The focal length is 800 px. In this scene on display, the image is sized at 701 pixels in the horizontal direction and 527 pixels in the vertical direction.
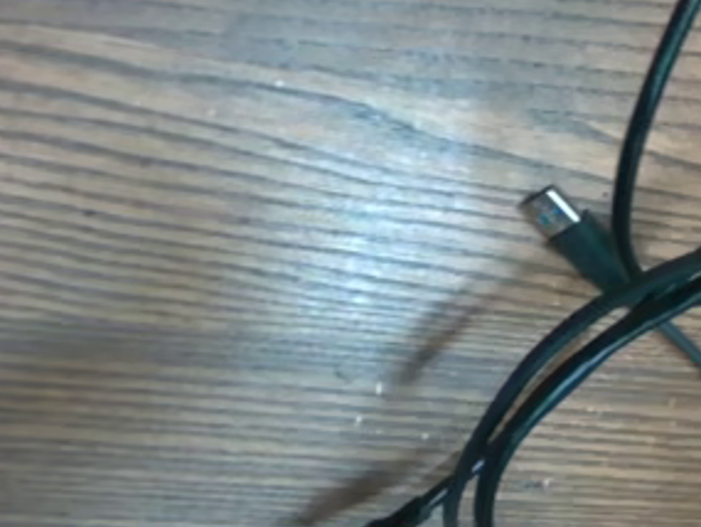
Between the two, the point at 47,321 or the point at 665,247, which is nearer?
the point at 47,321

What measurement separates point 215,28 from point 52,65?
1.63 inches

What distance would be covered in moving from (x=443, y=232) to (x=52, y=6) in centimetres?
11.5

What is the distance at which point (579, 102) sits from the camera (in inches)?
9.30

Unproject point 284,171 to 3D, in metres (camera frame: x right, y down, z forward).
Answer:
(-0.017, -0.025, 0.225)

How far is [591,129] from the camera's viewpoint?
237mm

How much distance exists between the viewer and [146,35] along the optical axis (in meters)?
0.221

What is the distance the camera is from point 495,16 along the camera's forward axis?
233 millimetres

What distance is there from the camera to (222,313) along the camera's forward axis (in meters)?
0.222

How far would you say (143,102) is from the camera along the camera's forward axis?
0.220 meters

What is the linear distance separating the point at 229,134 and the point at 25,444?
0.096 metres

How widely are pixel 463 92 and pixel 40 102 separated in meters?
0.111

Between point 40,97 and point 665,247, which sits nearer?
point 40,97

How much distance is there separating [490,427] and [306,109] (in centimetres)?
10.4

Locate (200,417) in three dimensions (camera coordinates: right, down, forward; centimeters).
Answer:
(-4.0, 4.2, 22.0)

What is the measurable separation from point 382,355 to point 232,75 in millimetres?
86

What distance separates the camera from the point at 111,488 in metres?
0.217

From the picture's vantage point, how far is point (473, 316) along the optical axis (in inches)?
9.10

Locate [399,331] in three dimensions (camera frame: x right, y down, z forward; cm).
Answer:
(1.5, 1.9, 22.8)

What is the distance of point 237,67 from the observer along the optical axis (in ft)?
0.733
